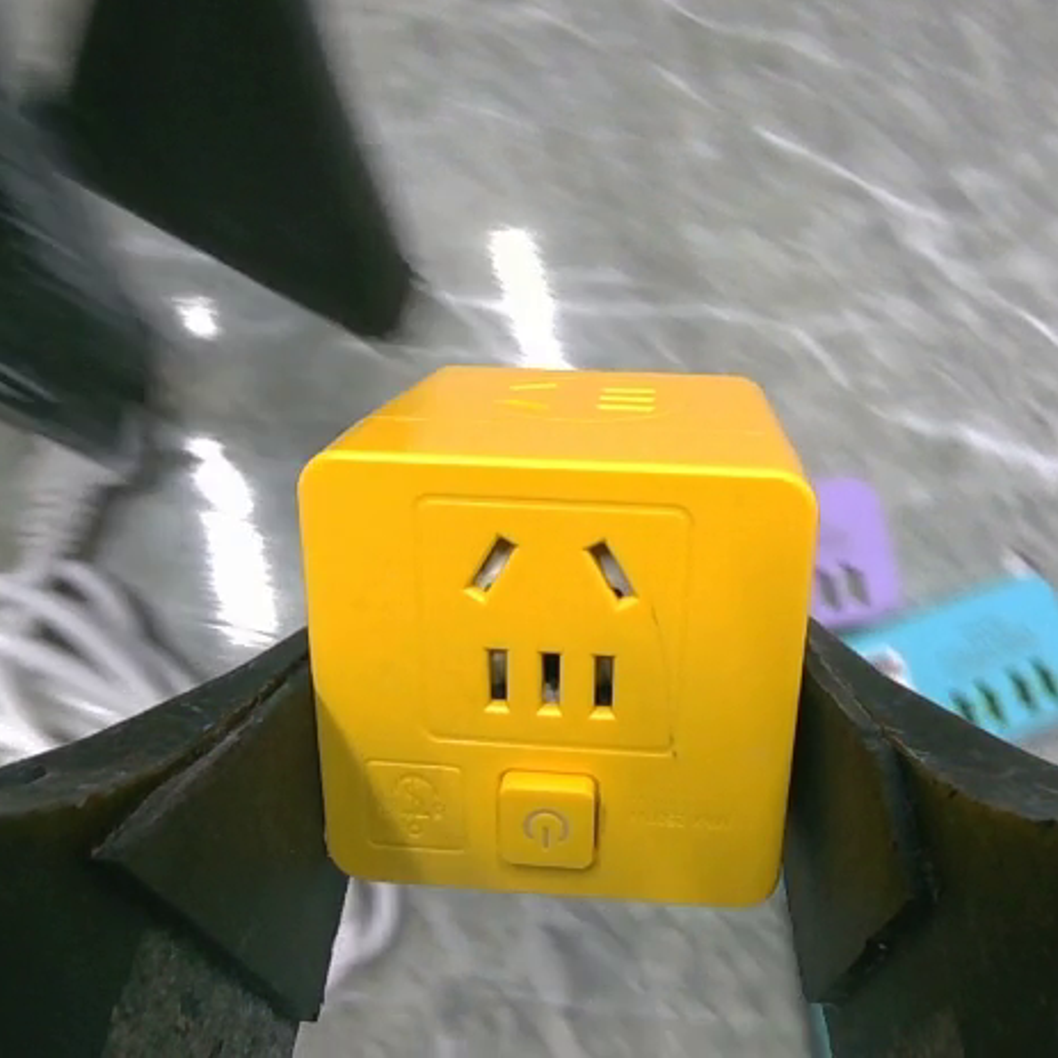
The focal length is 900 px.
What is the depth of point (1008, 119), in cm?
37.1
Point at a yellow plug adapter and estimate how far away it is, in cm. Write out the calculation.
Pixel: (560, 560)
Edge pixels: (309, 625), (802, 643)
Apparent size = √((802 − 309)² + (643 − 625)²) = 493 px
Physical size ≈ 5.7 cm
Depth = focal length × physical size / apparent size = 900 × 5.7 / 493 = 10.4 cm
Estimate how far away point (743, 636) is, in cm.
10.2
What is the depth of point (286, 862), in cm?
10.5
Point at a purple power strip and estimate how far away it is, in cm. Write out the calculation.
Pixel: (853, 590)
Edge pixels: (855, 481), (855, 624)
Apparent size = 624 − 481 = 143 px
Physical size ≈ 4.9 cm
Depth = focal length × physical size / apparent size = 900 × 4.9 / 143 = 30.8 cm
